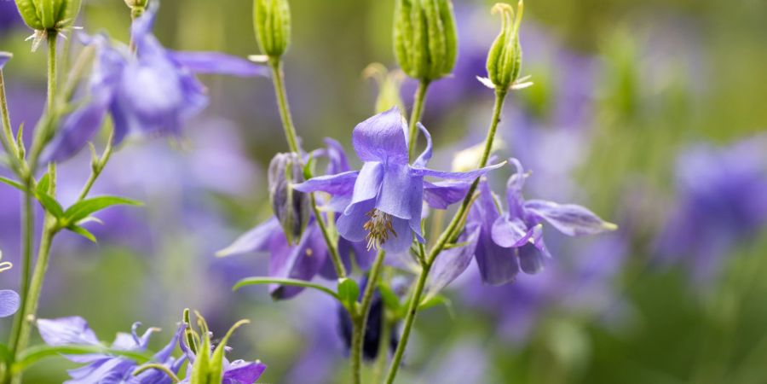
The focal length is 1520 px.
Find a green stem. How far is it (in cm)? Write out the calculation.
Location: (296, 149)
Opposite edges: (269, 59), (341, 277)
Span in pixels = sqrt((341 - 269)**2 + (277 - 59)**2) = 230 px
Actual span ~ 5.1 cm
Depth = focal length * actual span / span in pixels = 1520 * 5.1 / 230 = 33.7 cm
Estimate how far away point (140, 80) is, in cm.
31.6
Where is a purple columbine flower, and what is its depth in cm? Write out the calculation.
Location: (142, 89)
Opposite edges: (43, 155), (241, 58)
Span in pixels = sqrt((241 - 43)**2 + (155 - 58)**2) = 220 px
Actual span ~ 4.6 cm
Depth = focal length * actual span / span in pixels = 1520 * 4.6 / 220 = 31.8 cm
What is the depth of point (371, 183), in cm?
30.7
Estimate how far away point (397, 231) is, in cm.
31.1
